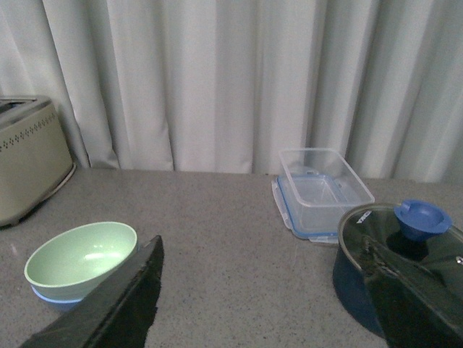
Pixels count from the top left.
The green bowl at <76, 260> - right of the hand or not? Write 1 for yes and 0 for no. 0
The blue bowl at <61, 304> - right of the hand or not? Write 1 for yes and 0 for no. 0
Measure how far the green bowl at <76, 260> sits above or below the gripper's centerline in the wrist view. 24.3 cm down relative to the gripper axis.
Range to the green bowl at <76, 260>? Depth: 41.5 cm.
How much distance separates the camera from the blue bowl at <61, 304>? Looks like 32.5 cm.
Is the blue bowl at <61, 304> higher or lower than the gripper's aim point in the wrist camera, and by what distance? 21.8 cm down.
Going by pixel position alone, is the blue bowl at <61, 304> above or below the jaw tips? In the picture, the blue bowl at <61, 304> is below the jaw tips.
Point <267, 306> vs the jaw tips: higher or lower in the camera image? In the camera image, point <267, 306> appears lower than the jaw tips.
